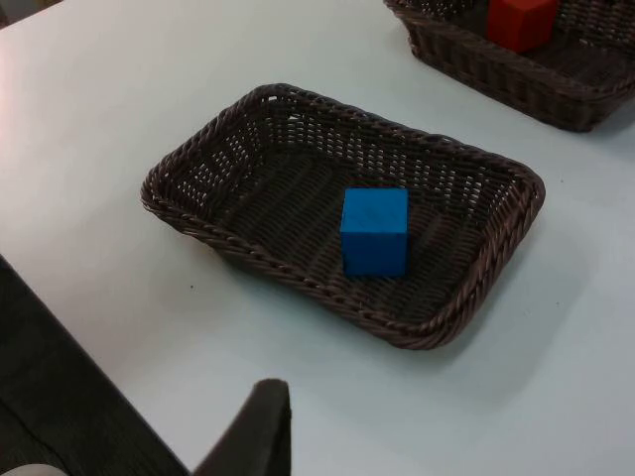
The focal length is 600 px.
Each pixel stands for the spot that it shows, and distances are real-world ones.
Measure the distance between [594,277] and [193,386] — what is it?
31.9 cm

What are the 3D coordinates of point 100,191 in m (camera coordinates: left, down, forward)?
(0.210, -0.062, 0.594)

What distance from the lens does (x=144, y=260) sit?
0.530 meters

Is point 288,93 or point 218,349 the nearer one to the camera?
point 218,349

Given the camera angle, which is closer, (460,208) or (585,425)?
(585,425)

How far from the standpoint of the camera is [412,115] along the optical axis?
63.4cm

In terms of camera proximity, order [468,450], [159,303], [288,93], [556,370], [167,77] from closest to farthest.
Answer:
1. [468,450]
2. [556,370]
3. [159,303]
4. [288,93]
5. [167,77]

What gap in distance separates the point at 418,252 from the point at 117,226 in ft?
0.904

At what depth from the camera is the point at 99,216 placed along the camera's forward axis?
22.50 inches

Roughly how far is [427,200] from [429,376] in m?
0.165

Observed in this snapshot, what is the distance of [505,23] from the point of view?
2.114 feet

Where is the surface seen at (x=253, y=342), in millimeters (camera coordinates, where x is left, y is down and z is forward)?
(48, 67, 463)

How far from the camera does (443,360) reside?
17.31 inches

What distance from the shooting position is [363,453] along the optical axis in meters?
0.399

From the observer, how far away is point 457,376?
430mm

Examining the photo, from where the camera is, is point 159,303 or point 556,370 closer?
point 556,370

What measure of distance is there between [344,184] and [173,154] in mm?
155

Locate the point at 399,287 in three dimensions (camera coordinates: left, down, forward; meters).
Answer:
(-0.065, 0.025, 0.472)

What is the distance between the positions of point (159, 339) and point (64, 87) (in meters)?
0.405

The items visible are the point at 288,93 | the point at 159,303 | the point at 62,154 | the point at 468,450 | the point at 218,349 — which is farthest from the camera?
the point at 62,154

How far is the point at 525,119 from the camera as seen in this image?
0.613 m

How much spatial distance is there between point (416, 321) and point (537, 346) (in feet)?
0.289

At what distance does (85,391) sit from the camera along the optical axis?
4.183 ft
